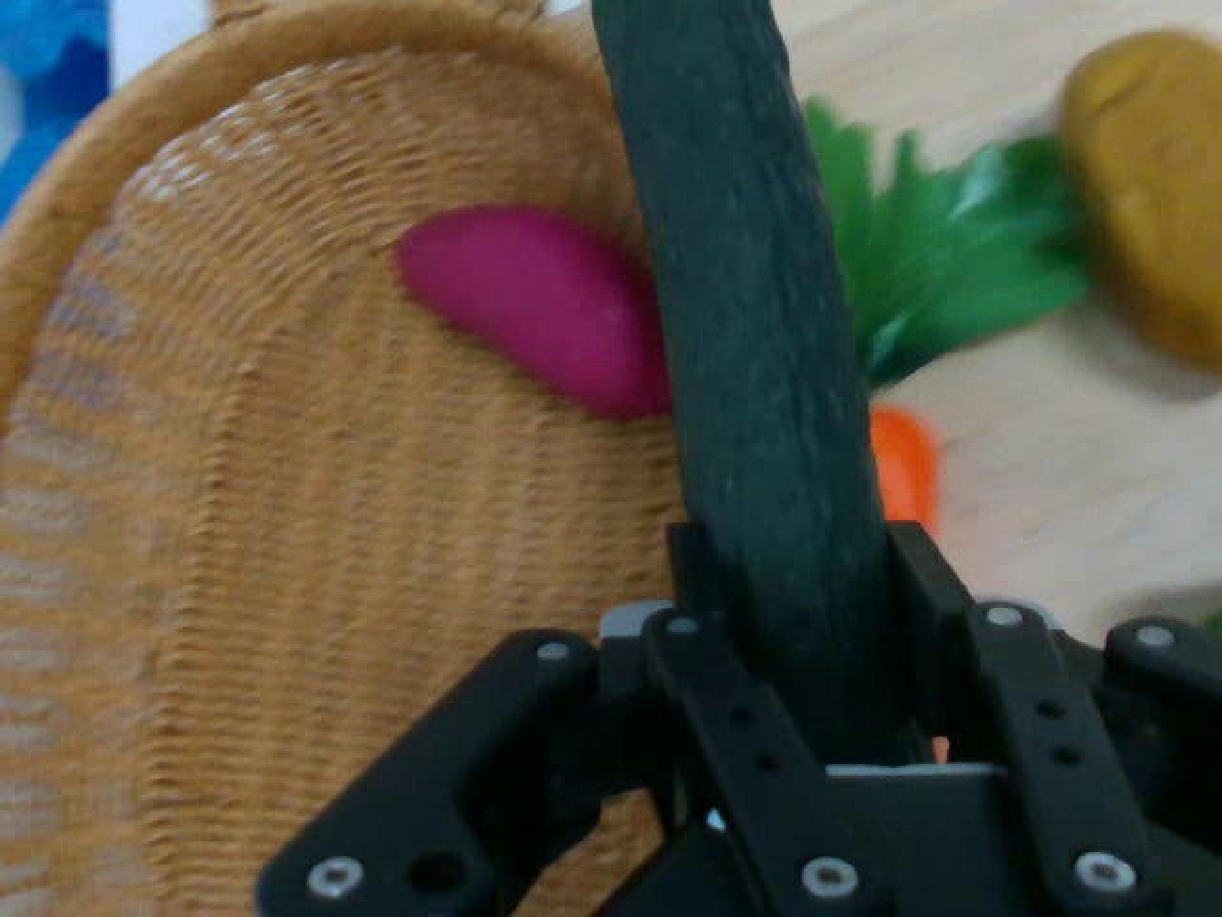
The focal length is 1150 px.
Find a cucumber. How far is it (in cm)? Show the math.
Location: (749, 346)
Endpoints: (672, 394), (856, 359)
Size in the image = √((856 − 672)² + (394 − 359)²) = 187 px
Actual size ≈ 2.9 cm
Depth = focal length × actual size / size in the image = 1150 × 2.9 / 187 = 17.8 cm
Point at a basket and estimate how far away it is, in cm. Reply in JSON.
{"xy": [247, 554], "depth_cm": 38.1}
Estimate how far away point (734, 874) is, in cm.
10.5
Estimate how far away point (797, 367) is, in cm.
17.4
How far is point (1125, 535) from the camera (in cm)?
31.0
